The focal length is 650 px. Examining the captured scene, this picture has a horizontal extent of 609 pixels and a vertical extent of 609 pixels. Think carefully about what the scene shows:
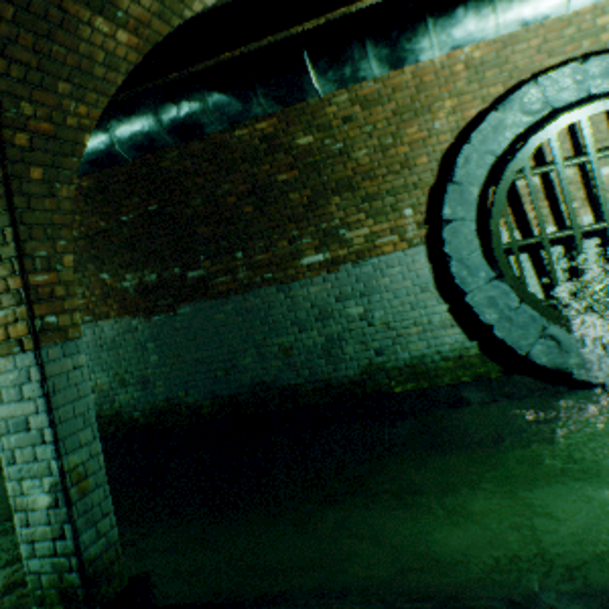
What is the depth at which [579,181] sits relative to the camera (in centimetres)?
758

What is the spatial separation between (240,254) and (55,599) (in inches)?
209

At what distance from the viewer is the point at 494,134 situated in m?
7.34

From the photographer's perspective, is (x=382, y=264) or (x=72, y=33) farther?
(x=382, y=264)

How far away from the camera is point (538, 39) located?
695 centimetres

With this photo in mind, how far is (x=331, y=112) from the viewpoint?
24.7ft

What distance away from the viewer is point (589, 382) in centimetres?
774

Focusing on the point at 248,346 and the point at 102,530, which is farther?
the point at 248,346

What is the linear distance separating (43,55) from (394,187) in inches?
203

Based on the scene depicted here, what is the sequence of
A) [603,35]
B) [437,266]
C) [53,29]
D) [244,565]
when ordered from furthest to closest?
1. [437,266]
2. [603,35]
3. [244,565]
4. [53,29]

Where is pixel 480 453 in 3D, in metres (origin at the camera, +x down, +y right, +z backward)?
(1.47, 1.71, -7.24)

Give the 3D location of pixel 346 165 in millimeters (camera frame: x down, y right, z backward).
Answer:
(-1715, 462, -7934)

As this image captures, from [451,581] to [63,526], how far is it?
259cm

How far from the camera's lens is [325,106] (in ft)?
24.5

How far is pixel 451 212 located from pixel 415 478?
2895 millimetres

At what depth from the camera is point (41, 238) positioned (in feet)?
12.4

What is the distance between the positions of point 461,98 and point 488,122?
1.34 feet

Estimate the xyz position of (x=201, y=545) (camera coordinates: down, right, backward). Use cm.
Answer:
(233, -106, -659)

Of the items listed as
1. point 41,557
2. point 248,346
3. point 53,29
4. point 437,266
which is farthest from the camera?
point 248,346

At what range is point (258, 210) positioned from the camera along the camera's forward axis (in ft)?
27.3

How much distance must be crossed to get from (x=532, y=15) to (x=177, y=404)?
6.34 metres

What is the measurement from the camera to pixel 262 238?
27.6 ft

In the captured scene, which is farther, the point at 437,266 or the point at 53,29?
the point at 437,266
